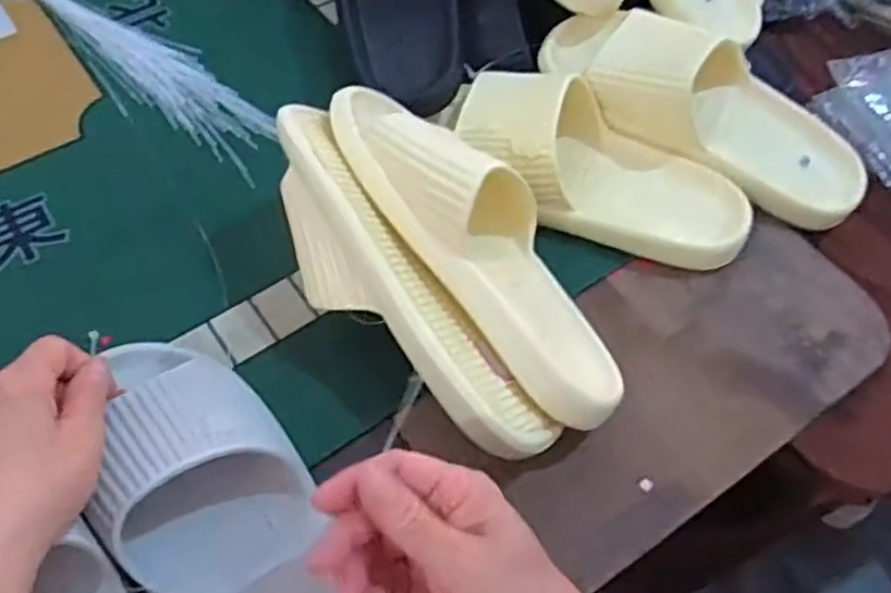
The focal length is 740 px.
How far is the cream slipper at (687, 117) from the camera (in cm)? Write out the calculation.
Edge pixels: (557, 25), (866, 193)
True size parallel to the image plane ≈ 25.1 cm
Apparent size = √((866 - 557)² + (193 - 25)²) = 352 px
Depth = focal length × true size / apparent size = 740 × 25.1 / 352 = 52.8 cm
